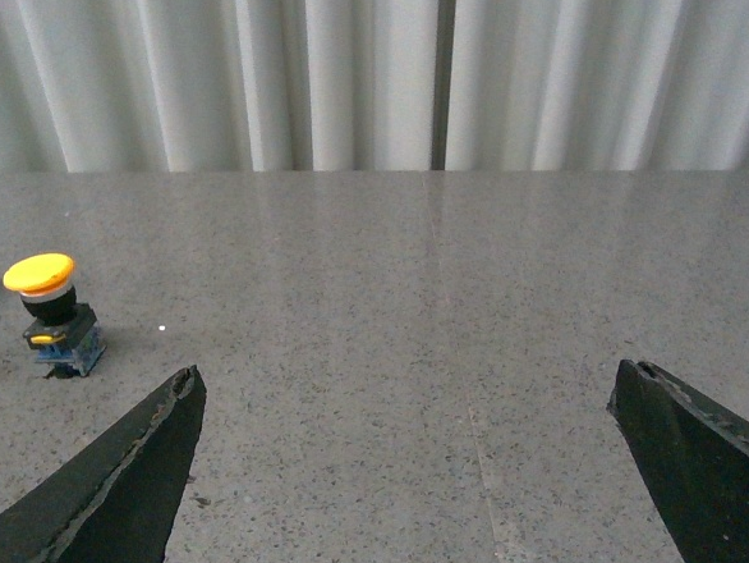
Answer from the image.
* **left or right the round yellow mushroom cap at (53, 317):** left
* **fingertips to the round yellow mushroom cap at (53, 317) along approach axis:** 0.186 m
